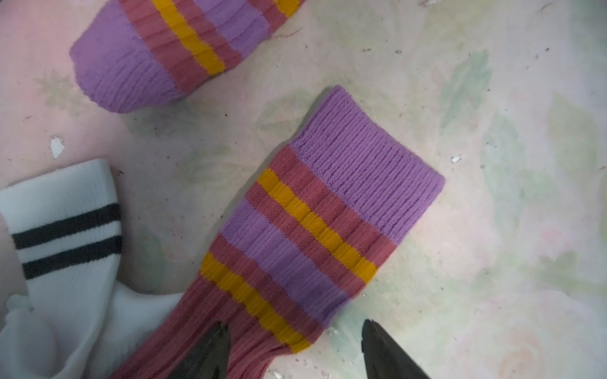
(1) lateral delta fingertips to the long mauve-purple knit sock seen at 328,213
Measure in cm. Use signs: + is right.
Solution: +1.7
(2) lateral delta fingertips to the mauve sock seen at 315,236
Measure in cm. Positive means right.
Solution: +1.0
(3) lateral delta fingertips to the white sock seen at 68,236
Measure in cm. Positive means right.
Solution: -13.4
(4) Homework: given the wrist camera view, must the robot's hand move up or down to point directly at the white sock seen at 68,236?
Solution: up
